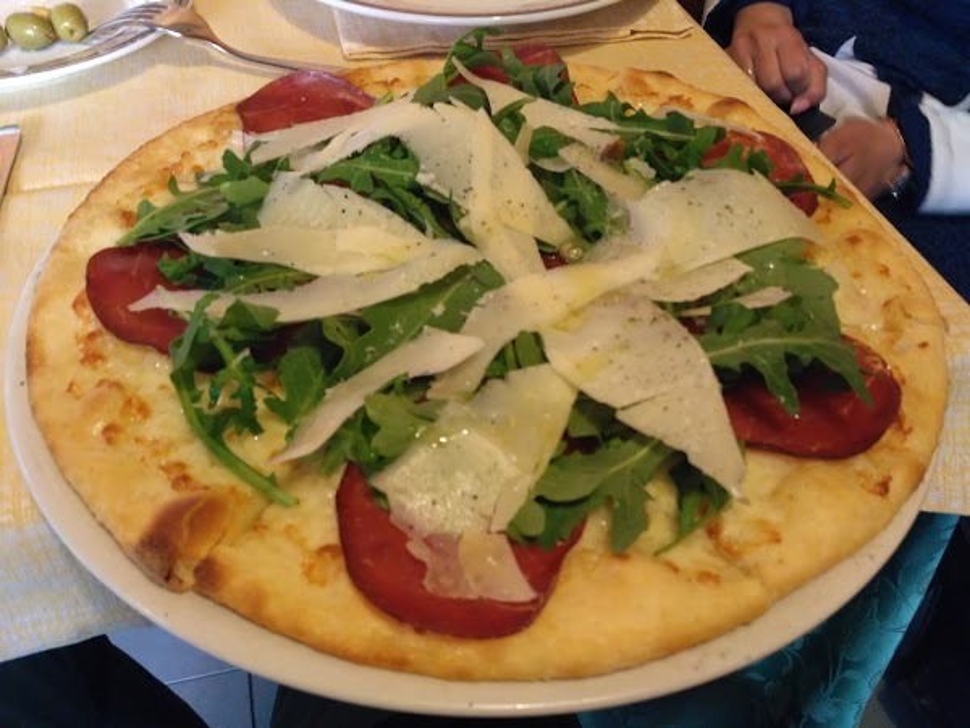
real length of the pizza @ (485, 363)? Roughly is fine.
roughly 12 in
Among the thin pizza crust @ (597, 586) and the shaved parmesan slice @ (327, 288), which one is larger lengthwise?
the thin pizza crust
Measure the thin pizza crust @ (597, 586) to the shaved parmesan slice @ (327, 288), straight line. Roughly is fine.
roughly 6 in
